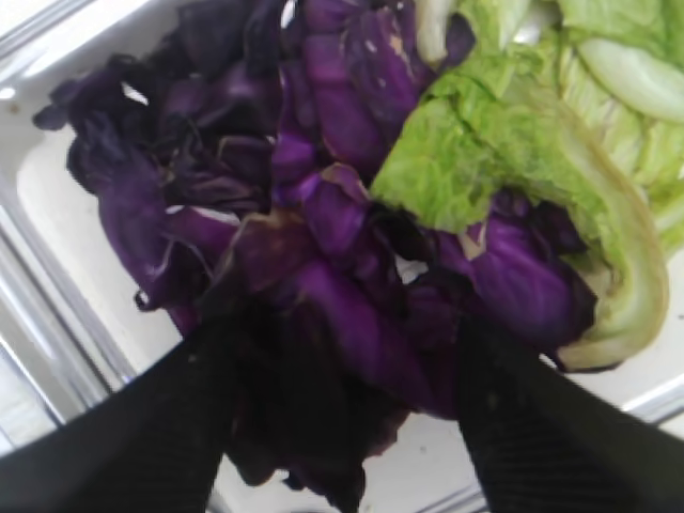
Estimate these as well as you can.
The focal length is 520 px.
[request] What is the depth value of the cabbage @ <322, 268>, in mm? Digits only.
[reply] 125
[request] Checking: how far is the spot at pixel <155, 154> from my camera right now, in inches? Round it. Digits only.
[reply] 5
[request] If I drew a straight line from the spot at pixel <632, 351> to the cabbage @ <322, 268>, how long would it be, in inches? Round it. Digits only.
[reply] 3
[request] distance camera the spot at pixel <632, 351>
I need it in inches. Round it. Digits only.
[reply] 5
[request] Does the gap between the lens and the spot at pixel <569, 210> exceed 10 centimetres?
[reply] yes
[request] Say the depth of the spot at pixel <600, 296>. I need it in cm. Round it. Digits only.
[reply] 13
